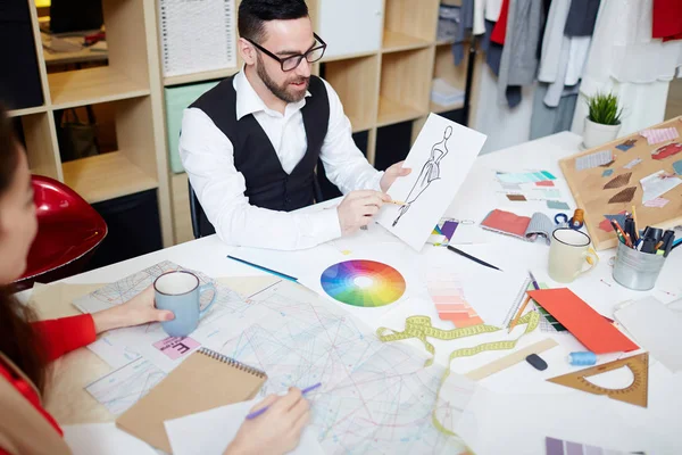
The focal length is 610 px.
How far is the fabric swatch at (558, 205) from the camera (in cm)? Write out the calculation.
Edge pixels: (546, 204), (569, 206)
True size across the view ≈ 6.9 cm
Apparent size = sqrt((569 - 546)^2 + (206 - 204)^2) = 23 px
Depth = focal length * true size / apparent size = 610 * 6.9 / 23 = 183.0 cm
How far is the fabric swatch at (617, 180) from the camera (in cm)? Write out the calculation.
Edge pixels: (603, 188), (631, 176)
True size across the view ≈ 8.8 cm
Apparent size = sqrt((631 - 603)^2 + (188 - 176)^2) = 30 px
Depth = focal length * true size / apparent size = 610 * 8.8 / 30 = 178.9 cm
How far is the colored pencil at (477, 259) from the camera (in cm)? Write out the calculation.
Edge pixels: (446, 245), (500, 271)
True size across the view ≈ 15.0 cm
Apparent size = sqrt((500 - 446)^2 + (271 - 245)^2) = 60 px
Depth = focal length * true size / apparent size = 610 * 15.0 / 60 = 152.5 cm
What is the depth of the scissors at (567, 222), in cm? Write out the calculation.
Edge pixels: (553, 219), (584, 222)
True size across the view ≈ 8.4 cm
Apparent size = sqrt((584 - 553)^2 + (222 - 219)^2) = 31 px
Depth = focal length * true size / apparent size = 610 * 8.4 / 31 = 165.3 cm
